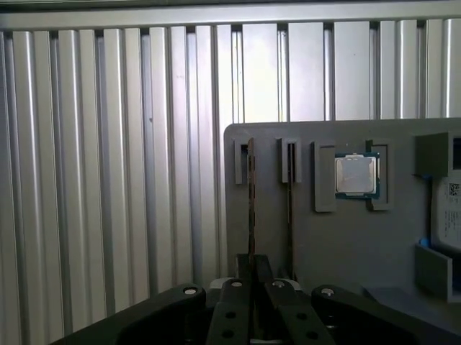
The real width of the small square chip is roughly 33 millimetres.
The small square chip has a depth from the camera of 230 millimetres.
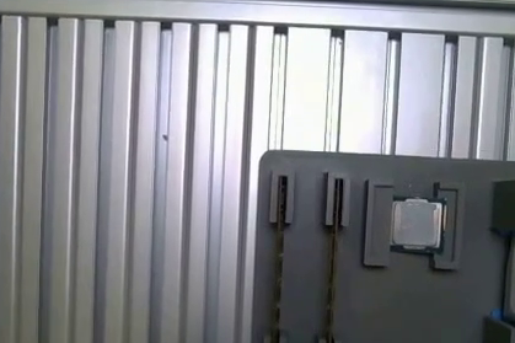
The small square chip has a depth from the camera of 322 millimetres.
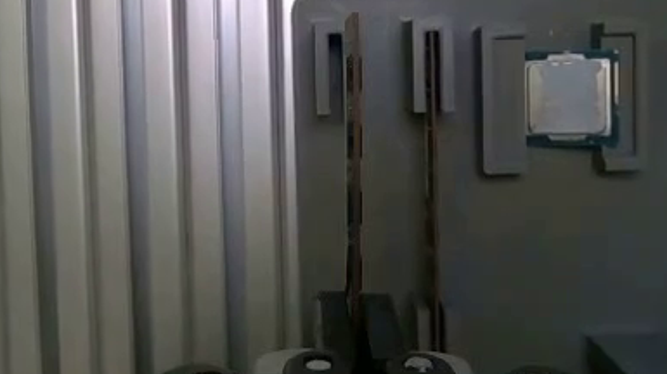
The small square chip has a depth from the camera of 263 millimetres.
